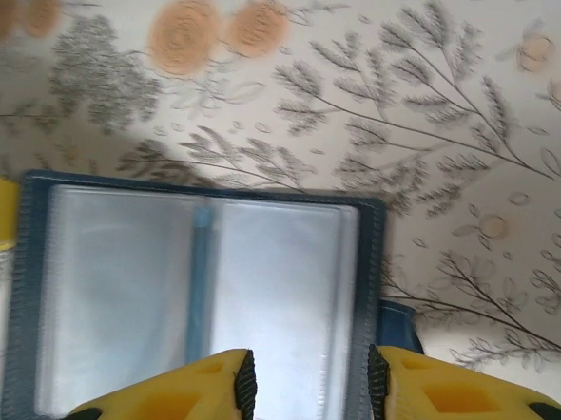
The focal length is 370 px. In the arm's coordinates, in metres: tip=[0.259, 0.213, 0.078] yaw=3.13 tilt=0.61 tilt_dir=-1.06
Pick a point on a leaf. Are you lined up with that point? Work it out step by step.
Leaf: pixel (548, 157)
Going straight down, the gripper lands at: (360, 319)
Offset right in the picture ≈ 0.071 m
Offset up in the picture ≈ 0.062 m
Picture right, in the arm's axes = (cos(yaw), sin(yaw)) = (cos(3.13), sin(3.13)) = (-1.000, 0.012)
Picture up, in the arm's axes = (-sin(yaw), cos(yaw)) = (-0.012, -1.000)
Move = offset right · picture right + offset up · picture up = 0.071 · (-1.000, 0.012) + 0.062 · (-0.012, -1.000) = (-0.072, -0.061) m
Target = tip + move = (0.259, 0.213) + (-0.072, -0.061) = (0.187, 0.152) m
Distance to move = √((-0.072)² + (-0.061)²) = 0.094 m
Lined up (within 0.02 m)? 0.094 ≥ 0.02, so no
